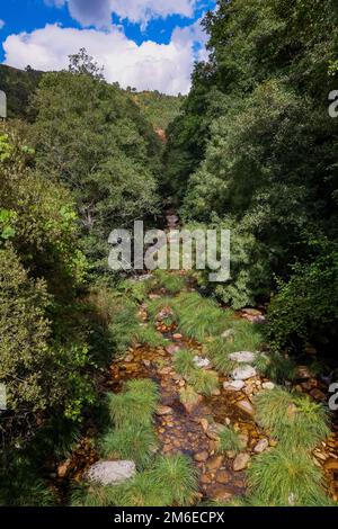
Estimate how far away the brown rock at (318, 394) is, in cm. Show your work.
Endpoints: (311, 389), (325, 400)
Physical span ~ 36.2 cm
Apparent span = sqrt((325 - 311)**2 + (400 - 389)**2) = 18 px
Focal length ~ 330 px
Depth = focal length * physical span / apparent span = 330 * 36.2 / 18 = 663.7 cm
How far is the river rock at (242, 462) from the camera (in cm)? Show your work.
Endpoints: (240, 453), (240, 470)
Physical span ~ 30.2 cm
Apparent span = 470 - 453 = 17 px
Depth = focal length * physical span / apparent span = 330 * 30.2 / 17 = 586.2 cm
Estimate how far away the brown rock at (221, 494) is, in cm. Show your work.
Endpoints: (210, 494), (232, 494)
Physical span ~ 35.9 cm
Apparent span = 232 - 210 = 22 px
Depth = focal length * physical span / apparent span = 330 * 35.9 / 22 = 538.5 cm
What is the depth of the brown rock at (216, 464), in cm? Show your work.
Endpoints: (206, 468), (224, 457)
Physical span ~ 35.1 cm
Apparent span = sqrt((224 - 206)**2 + (468 - 457)**2) = 21 px
Depth = focal length * physical span / apparent span = 330 * 35.1 / 21 = 551.6 cm
